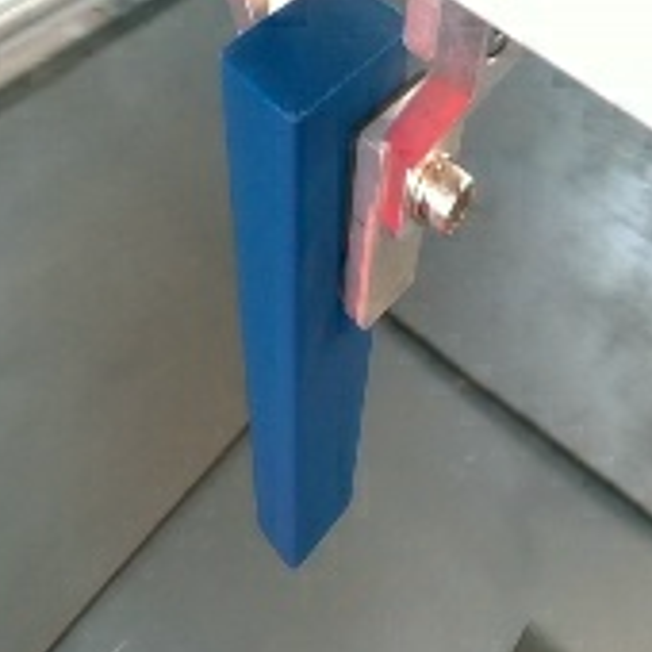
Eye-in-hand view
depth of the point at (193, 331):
40.3 centimetres.
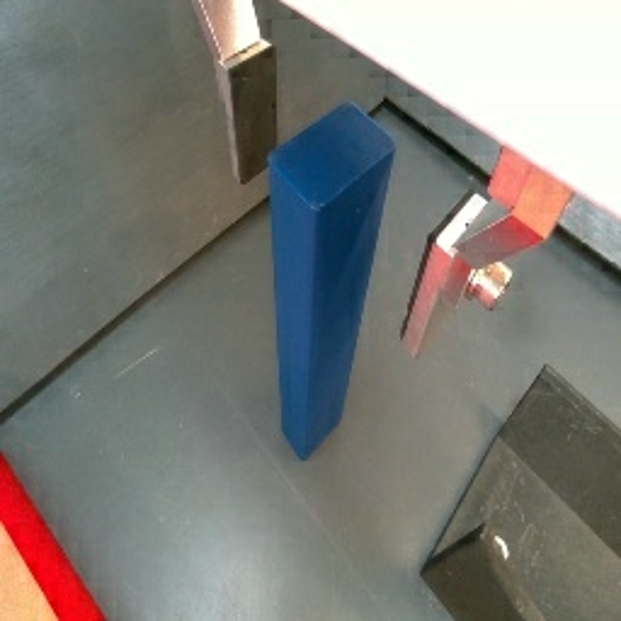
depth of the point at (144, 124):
24.8 centimetres.
